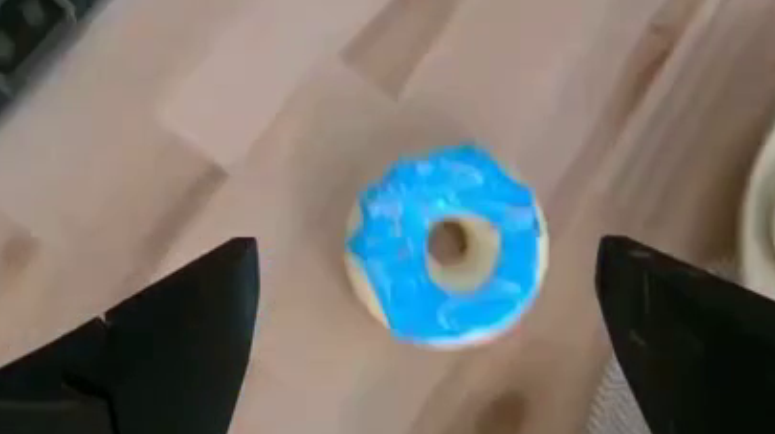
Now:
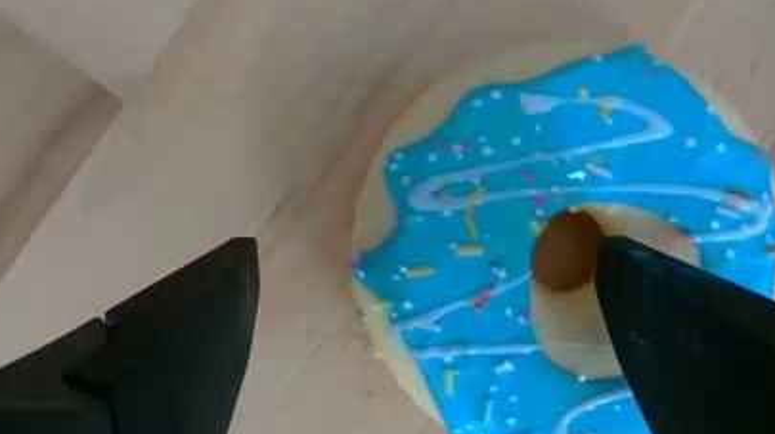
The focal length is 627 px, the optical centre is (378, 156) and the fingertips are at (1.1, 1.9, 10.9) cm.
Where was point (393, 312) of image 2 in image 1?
[362, 261]
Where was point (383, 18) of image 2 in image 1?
[358, 135]
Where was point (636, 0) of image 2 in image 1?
[479, 123]
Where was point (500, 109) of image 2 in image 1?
[409, 171]
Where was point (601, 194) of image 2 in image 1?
[455, 209]
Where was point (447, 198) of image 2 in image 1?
[386, 210]
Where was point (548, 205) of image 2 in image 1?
[431, 213]
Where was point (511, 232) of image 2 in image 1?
[416, 226]
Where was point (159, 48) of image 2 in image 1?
[248, 149]
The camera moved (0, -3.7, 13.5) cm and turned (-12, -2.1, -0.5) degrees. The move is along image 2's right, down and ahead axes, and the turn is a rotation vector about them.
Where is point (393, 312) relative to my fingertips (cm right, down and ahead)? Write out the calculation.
Same point in image 1: (362, 261)
Lens distortion: small
Without the rotation = (362, 261) rotated by (12, 2.1, 0.5) degrees = (385, 129)
Disparity in y = 129 − 312 = -183 px
Pixels from centre = 129 − 156 = -27 px
Depth = (focal length × move down − pixels from centre × move ahead) ÷ disparity = (627 × (-3.7) − (-27) × 13.5) ÷ (-183) = (-2319.9 − (-364.5)) ÷ (-183) = -1955.4 ÷ (-183) = 10.7 cm
Right of the camera = (x − centre x) × depth ÷ focal length = (393 − 378) × 10.7 ÷ 627 = 0.3 cm
Down from the camera = (y − centre y) × depth ÷ focal length = (312 − 156) × 10.7 ÷ 627 = 2.7 cm
Offset = (right, down, depth) − fingertips = (0.3, 2.7, 10.7) − (1.1, 1.9, 10.9) = (-0.8, 0.8, -0.2) cm
Would the fingertips close on that exact spot? yes
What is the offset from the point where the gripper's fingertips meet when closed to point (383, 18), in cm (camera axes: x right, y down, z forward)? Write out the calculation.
Same point in image 1: (358, 135)
Lens distortion: small, but the shift is too small to rely on once the turn is undone
Estimated depth ≈ 13.4 cm
Right of the camera = (x − centre x) × depth ÷ focal length = (383 − 378) × 13.4 ÷ 627 = 0.1 cm
Down from the camera = (y − centre y) × depth ÷ focal length = (18 − 156) × 13.4 ÷ 627 = -2.9 cm
Offset = (right, down, depth) − fingertips = (0.1, -2.9, 13.4) − (1.1, 1.9, 10.9) = (-1.0, -4.8, 2.5) cm
Would the fingertips close on that exact spot? no
